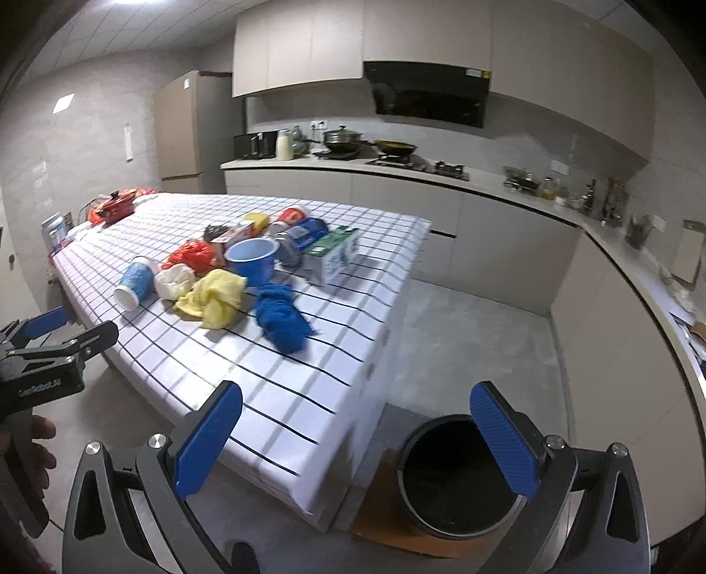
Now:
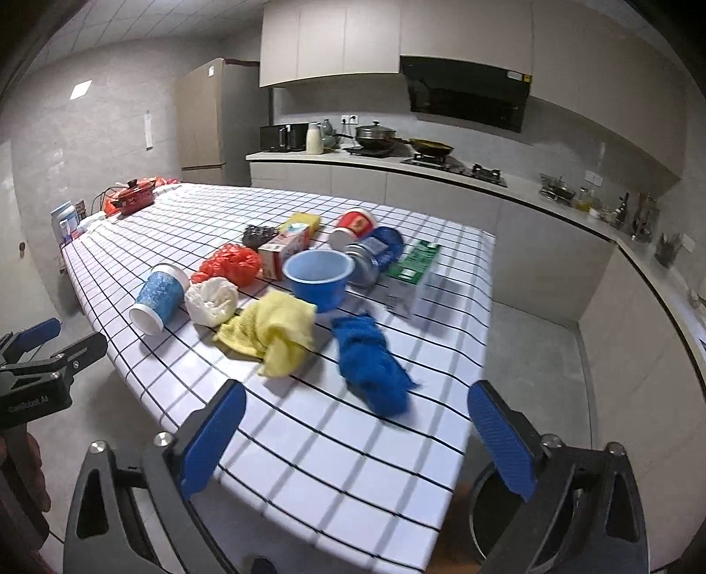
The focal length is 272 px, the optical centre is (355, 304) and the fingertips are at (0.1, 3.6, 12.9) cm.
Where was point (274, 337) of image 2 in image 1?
[211, 299]
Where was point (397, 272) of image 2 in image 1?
[310, 250]
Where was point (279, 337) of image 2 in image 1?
[214, 298]
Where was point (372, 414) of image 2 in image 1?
[276, 352]
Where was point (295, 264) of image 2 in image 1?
[235, 249]
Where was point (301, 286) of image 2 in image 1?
[236, 264]
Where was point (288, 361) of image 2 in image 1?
[222, 317]
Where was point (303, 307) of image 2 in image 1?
[236, 279]
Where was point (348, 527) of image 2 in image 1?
[244, 430]
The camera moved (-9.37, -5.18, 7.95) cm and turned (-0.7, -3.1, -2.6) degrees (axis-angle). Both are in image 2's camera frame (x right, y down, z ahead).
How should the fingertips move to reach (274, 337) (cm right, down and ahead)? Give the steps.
Same point in image 1: (211, 299)
Lens distortion: too large to triangulate
Estimated depth ≈ 25.5 cm
Right of the camera ≈ -7.9 cm
Down from the camera ≈ 3.2 cm
Offset = (right, down, depth) − fingertips = (-7.9, 3.2, 25.5) − (0.1, 3.6, 12.9) = (-8.0, -0.4, 12.6) cm
Is that point where the fingertips would close? no
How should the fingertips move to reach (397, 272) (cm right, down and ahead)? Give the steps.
Same point in image 1: (310, 250)
Lens distortion: small
Without the rotation = (310, 250) rotated by (0.7, 3.1, 2.6) degrees = (327, 245)
Disparity in x = 327 − 397 = -70 px
Pixels from centre = 327 − 355 = -28 px
Depth = (focal length × move right − pixels from centre × move ahead) / disparity = (272 × (-9.37) − (-28) × 7.95) / (-70) = (-2548.64 − (-222.6)) / (-70) = -2326.04 / (-70) = 33.2 cm
Right of the camera = (x − centre x) × depth / focal length = (397 − 355) × 33.2 / 272 = 5.1 cm
Down from the camera = (y − centre y) × depth / focal length = (272 − 304) × 33.2 / 272 = -3.9 cm
Offset = (right, down, depth) − fingertips = (5.1, -3.9, 33.2) − (0.1, 3.6, 12.9) = (5.0, -7.5, 20.3) cm
Is that point where the fingertips would close? no
